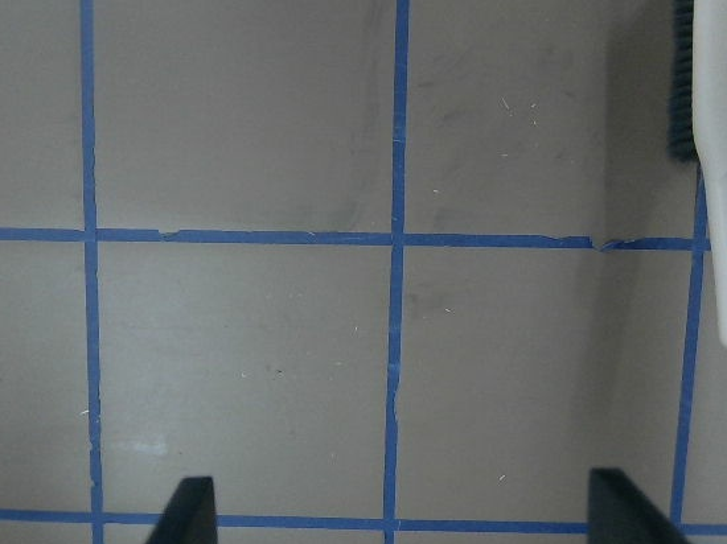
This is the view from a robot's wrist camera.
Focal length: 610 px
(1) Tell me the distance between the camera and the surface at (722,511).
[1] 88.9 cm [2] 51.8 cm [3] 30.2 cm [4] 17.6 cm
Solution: 2
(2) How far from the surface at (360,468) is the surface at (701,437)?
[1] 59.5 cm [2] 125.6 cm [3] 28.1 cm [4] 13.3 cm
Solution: 3
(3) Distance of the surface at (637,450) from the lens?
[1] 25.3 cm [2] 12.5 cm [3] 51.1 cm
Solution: 3
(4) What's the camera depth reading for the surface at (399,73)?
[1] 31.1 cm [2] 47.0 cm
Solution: 2
